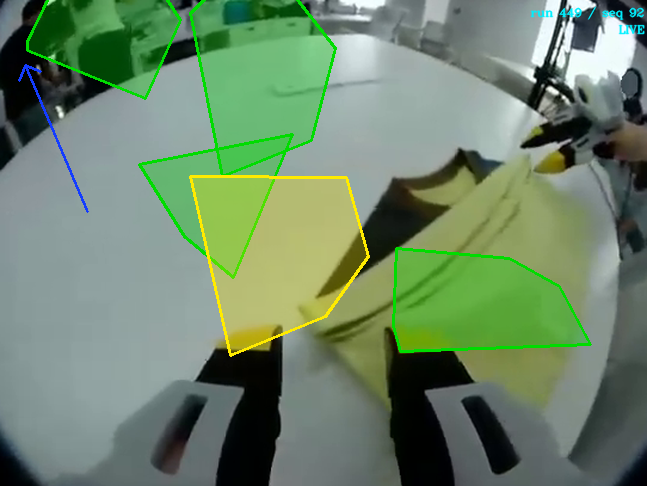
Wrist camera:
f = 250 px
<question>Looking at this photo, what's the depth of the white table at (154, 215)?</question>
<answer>The white table at (154, 215) is at a depth of 19.8 cm.</answer>
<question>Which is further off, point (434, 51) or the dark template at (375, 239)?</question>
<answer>Between point (434, 51) and the dark template at (375, 239), the more distant from the lens is point (434, 51).</answer>
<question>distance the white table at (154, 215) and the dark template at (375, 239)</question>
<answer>The estimated distance from the dark template at (375, 239) to the white table at (154, 215) is 19.8 cm.</answer>
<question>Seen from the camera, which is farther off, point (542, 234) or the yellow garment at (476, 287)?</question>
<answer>Between point (542, 234) and the yellow garment at (476, 287), the object deeper in the scene is point (542, 234).</answer>
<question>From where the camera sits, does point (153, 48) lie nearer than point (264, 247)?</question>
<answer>no</answer>
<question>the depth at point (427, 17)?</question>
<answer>In this image, the depth of point (427, 17) is roughly 252.4 cm.</answer>
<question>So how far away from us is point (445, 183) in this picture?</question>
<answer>The camera sees point (445, 183) at a depth of 23.2 cm.</answer>
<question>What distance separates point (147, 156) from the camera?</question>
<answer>The scene depth at point (147, 156) is 25.4 cm.</answer>
